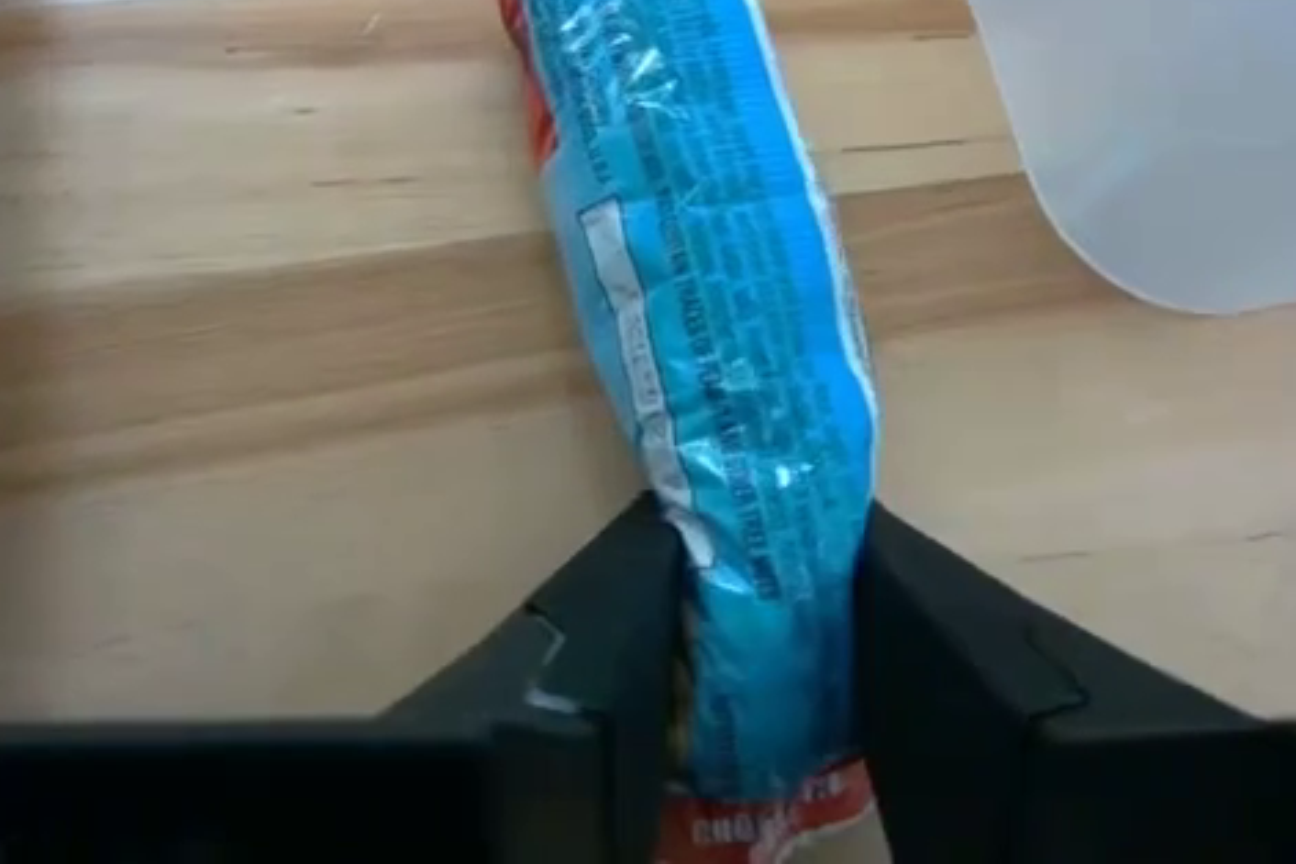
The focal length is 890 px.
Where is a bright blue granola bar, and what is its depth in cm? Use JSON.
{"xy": [708, 287], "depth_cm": 8.8}
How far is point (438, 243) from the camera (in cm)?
11.0
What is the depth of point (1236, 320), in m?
0.113
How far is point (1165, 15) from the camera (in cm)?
12.2
